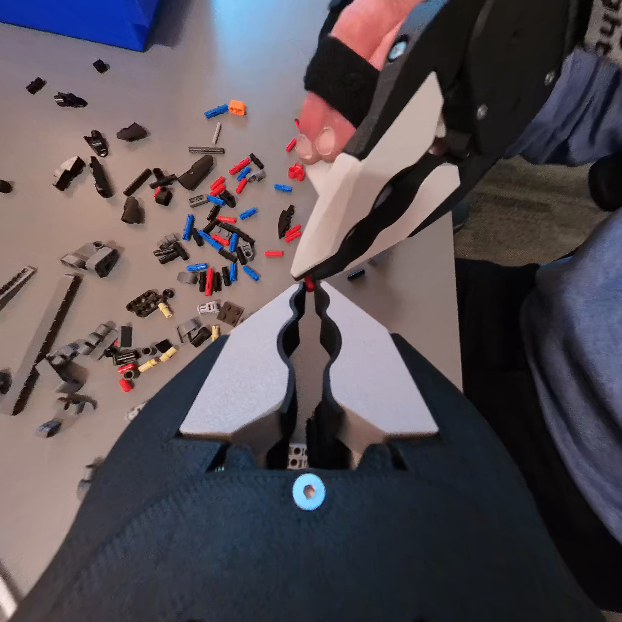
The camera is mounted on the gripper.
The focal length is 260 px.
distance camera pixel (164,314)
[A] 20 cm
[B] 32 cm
A

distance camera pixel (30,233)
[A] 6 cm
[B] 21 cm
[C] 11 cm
B

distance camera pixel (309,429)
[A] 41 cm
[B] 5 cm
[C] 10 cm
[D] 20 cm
D

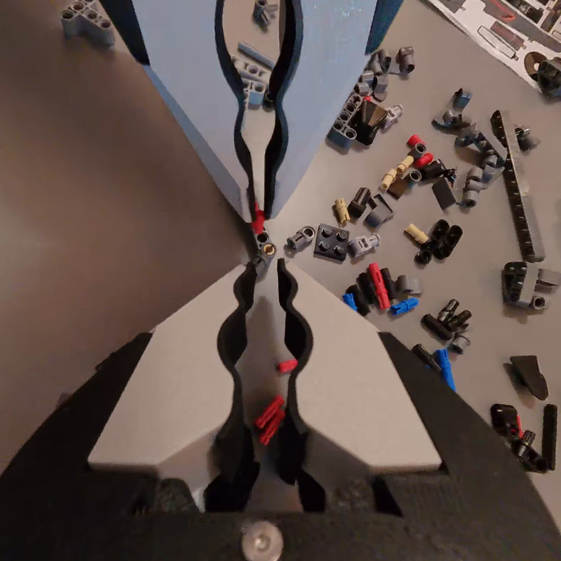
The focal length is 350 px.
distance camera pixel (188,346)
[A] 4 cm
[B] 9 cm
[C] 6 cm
B

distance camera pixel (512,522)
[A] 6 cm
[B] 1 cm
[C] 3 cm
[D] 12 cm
A

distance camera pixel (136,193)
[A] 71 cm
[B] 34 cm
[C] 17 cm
C

